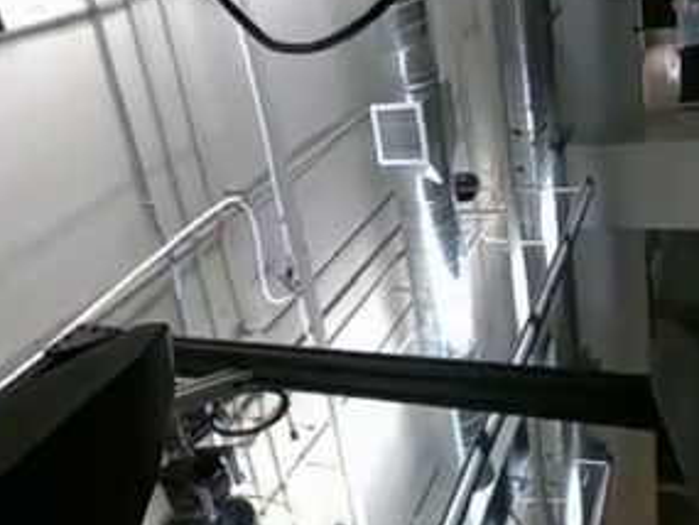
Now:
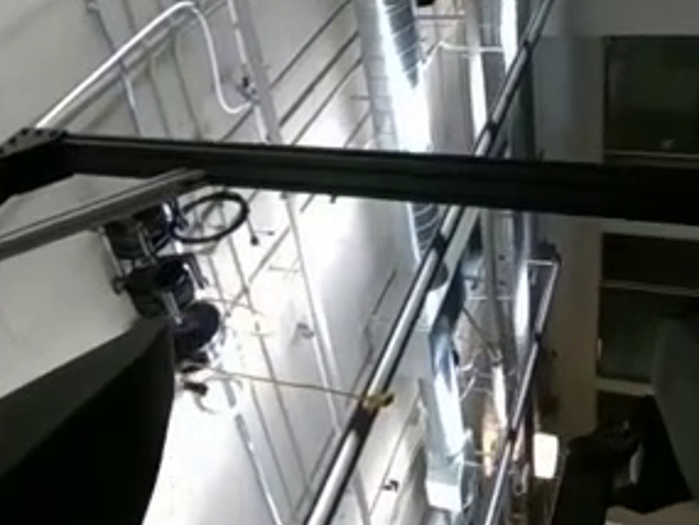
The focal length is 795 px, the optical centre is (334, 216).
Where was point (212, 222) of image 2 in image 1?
[251, 413]
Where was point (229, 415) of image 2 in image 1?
out of view
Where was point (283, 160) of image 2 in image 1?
[324, 363]
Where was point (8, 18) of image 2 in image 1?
[68, 211]
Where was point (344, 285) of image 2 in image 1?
[385, 485]
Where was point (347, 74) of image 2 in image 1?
[389, 266]
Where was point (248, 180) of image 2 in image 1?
[291, 381]
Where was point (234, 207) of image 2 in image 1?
[274, 399]
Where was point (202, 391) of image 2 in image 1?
out of view
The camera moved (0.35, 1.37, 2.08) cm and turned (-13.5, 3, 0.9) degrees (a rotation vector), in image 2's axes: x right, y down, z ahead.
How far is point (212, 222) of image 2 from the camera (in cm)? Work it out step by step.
Same point in image 1: (251, 413)
Lens distortion: small
Without the rotation = (251, 413) rotated by (13.5, -3, -0.9) degrees = (213, 224)
Disparity in y = 224 - 222 = 2 px, too small to triangulate
Estimated depth ≈ 301.0 cm
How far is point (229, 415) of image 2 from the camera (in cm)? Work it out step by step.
Same point in image 1: out of view, so can't triangulate
Estimated depth ≈ 357.5 cm
